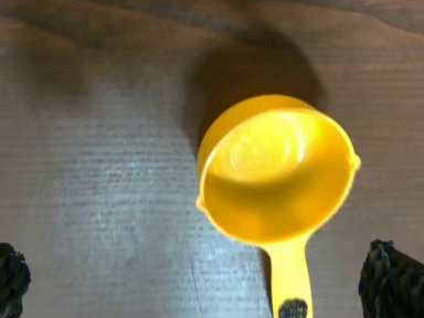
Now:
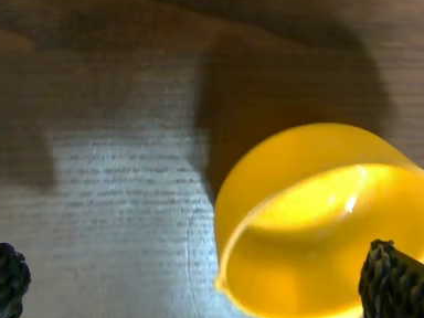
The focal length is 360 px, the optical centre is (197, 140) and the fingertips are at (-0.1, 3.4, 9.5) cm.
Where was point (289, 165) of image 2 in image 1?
[243, 116]
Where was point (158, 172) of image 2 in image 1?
[158, 137]
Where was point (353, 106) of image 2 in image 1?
[296, 89]
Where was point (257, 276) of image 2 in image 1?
[231, 212]
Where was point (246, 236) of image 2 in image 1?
[222, 182]
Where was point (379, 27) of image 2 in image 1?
[307, 33]
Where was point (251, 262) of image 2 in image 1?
[227, 203]
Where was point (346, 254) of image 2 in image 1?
[297, 197]
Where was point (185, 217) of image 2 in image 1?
[178, 173]
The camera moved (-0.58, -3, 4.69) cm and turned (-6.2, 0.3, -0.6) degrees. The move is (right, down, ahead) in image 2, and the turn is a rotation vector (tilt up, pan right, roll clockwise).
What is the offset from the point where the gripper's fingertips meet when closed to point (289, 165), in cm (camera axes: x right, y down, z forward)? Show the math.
Match in image 1: (243, 116)
Lens distortion: small
With the camera's turn undone = (243, 116) rotated by (6.2, -0.3, 0.6) degrees = (242, 77)
Disparity in y = 77 - 165 = -88 px
Pixels from centre = 77 - 140 = -63 px
Depth = (focal length * move down - pixels from centre * move ahead) / disparity = (360 * (-3) - (-63) * 4.69) / (-88) = (-1080 - (-295.47)) / (-88) = -784.53 / (-88) = 8.9 cm
Right of the camera = (x - centre x) * depth / focal length = (289 - 197) * 8.9 / 360 = 2.3 cm
Down from the camera = (y - centre y) * depth / focal length = (165 - 140) * 8.9 / 360 = 0.6 cm
Offset = (right, down, depth) - fingertips = (2.3, 0.6, 8.9) - (-0.1, 3.4, 9.5) = (2.4, -2.8, -0.6) cm
Would the fingertips close on that exact spot? no
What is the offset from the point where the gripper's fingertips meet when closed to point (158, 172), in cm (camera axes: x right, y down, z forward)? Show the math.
Match in image 1: (158, 137)
Lens distortion: small
With the camera's turn undone = (158, 137) rotated by (6.2, -0.3, 0.6) degrees = (156, 97)
Disparity in y = 97 - 172 = -75 px
Pixels from centre = 97 - 140 = -43 px
Depth = (focal length * move down - pixels from centre * move ahead) / disparity = (360 * (-3) - (-43) * 4.69) / (-75) = (-1080 - (-201.67)) / (-75) = -878.33 / (-75) = 11.7 cm
Right of the camera = (x - centre x) * depth / focal length = (158 - 197) * 11.7 / 360 = -1.3 cm
Down from the camera = (y - centre y) * depth / focal length = (172 - 140) * 11.7 / 360 = 1.0 cm
Offset = (right, down, depth) - fingertips = (-1.3, 1.0, 11.7) - (-0.1, 3.4, 9.5) = (-1.2, -2.4, 2.2) cm
Would the fingertips close on that exact spot? no
